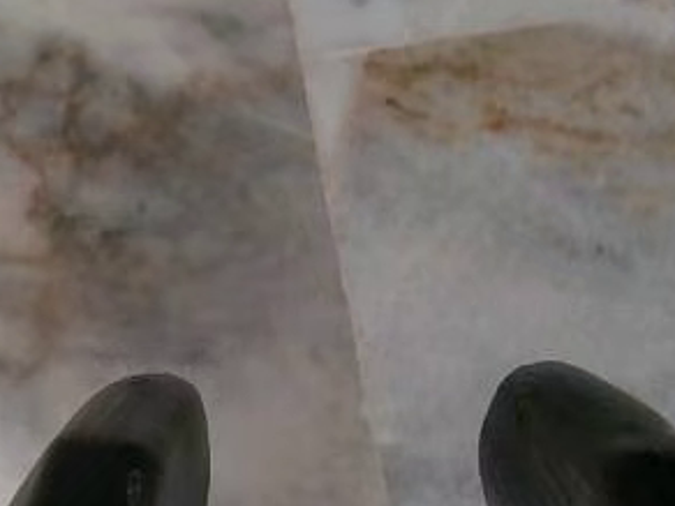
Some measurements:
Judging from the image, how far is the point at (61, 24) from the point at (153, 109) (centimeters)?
Around 9.6 cm.
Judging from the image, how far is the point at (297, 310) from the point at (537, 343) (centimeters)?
Around 18.1 cm.
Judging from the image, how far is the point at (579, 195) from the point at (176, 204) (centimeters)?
Around 30.7 cm.
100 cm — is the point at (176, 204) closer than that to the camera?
Yes.
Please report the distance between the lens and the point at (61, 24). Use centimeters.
Maybe 71.2 cm.
